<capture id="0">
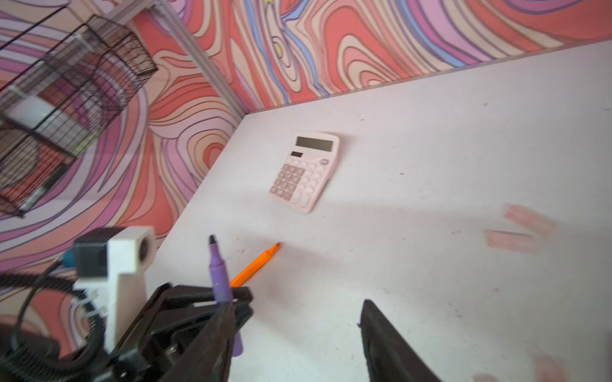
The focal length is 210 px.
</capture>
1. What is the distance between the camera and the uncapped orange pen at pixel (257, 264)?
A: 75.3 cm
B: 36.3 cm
B: 36.3 cm
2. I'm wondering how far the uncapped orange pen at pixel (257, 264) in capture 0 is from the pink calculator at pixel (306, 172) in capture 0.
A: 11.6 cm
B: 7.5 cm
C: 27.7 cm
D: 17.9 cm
D: 17.9 cm
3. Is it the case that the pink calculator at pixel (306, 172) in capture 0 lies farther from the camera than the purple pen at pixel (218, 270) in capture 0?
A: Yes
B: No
A: Yes
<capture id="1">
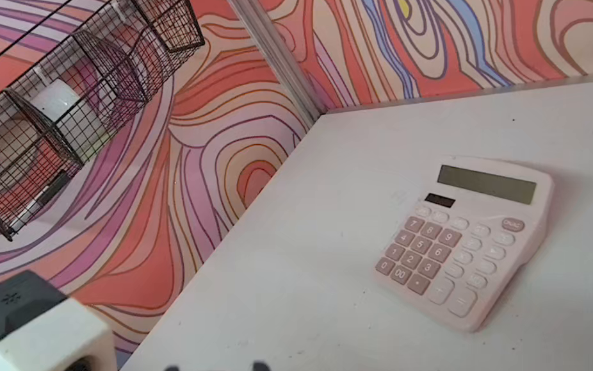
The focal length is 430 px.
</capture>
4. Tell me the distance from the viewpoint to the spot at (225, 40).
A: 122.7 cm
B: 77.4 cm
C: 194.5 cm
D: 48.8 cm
B: 77.4 cm
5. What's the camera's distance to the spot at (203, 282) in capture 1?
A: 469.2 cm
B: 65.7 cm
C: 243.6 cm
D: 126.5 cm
B: 65.7 cm
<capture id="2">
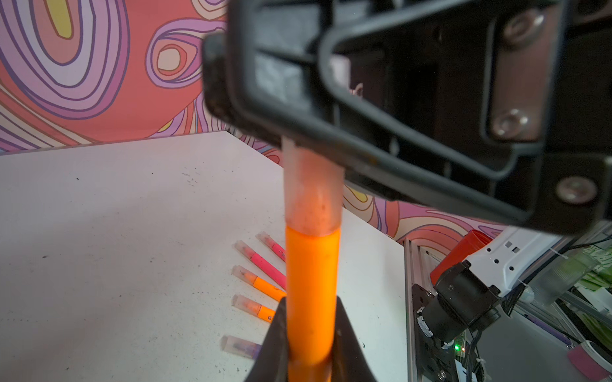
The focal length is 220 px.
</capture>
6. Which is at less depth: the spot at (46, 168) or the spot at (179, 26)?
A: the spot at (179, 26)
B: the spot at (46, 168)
B: the spot at (46, 168)
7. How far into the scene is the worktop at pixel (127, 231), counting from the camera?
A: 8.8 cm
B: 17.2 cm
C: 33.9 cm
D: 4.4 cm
C: 33.9 cm
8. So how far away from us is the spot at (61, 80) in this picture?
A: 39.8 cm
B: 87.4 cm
A: 39.8 cm
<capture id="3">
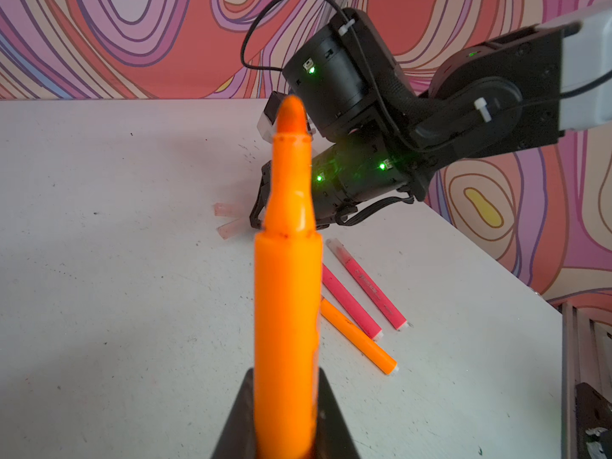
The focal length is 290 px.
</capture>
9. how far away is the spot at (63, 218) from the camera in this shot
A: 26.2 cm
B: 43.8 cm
A: 26.2 cm
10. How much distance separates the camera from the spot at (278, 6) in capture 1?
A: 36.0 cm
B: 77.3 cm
B: 77.3 cm
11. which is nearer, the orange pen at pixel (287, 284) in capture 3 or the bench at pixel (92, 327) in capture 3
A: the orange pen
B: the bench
A: the orange pen
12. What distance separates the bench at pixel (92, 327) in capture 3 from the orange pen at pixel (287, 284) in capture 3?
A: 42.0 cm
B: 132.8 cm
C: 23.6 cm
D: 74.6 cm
C: 23.6 cm
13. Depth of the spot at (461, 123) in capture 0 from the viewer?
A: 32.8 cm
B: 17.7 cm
A: 32.8 cm
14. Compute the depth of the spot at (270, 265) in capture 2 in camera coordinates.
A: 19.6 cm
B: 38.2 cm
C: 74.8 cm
B: 38.2 cm
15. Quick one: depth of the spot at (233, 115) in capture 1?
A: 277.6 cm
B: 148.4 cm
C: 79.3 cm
C: 79.3 cm
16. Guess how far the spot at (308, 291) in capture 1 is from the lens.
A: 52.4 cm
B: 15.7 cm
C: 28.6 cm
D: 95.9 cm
A: 52.4 cm
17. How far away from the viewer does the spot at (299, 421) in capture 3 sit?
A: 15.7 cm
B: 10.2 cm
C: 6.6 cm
C: 6.6 cm
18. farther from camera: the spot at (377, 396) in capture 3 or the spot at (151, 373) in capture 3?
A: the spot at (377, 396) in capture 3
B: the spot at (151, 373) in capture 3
A: the spot at (377, 396) in capture 3
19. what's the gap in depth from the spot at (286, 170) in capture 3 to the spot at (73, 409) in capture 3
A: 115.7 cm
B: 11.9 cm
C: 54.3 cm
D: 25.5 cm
B: 11.9 cm
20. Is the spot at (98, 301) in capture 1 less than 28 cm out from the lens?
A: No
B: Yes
A: No
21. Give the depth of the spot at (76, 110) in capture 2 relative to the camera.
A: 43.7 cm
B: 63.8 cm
A: 43.7 cm
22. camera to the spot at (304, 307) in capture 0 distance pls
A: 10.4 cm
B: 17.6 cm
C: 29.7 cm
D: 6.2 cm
C: 29.7 cm
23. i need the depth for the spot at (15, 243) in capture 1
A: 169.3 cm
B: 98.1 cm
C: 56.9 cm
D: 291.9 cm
C: 56.9 cm
